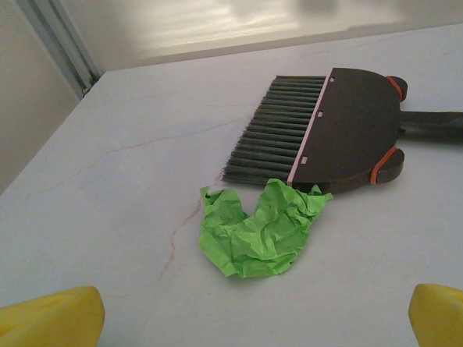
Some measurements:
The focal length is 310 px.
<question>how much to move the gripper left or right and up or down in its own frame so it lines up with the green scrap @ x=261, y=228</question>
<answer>Right by 4 mm / down by 25 mm</answer>
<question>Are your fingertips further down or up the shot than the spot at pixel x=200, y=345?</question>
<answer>Up</answer>
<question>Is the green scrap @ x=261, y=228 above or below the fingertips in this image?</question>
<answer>Above</answer>
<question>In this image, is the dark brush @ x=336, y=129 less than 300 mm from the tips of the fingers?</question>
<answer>Yes</answer>
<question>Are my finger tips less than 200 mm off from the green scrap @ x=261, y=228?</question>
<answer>Yes</answer>
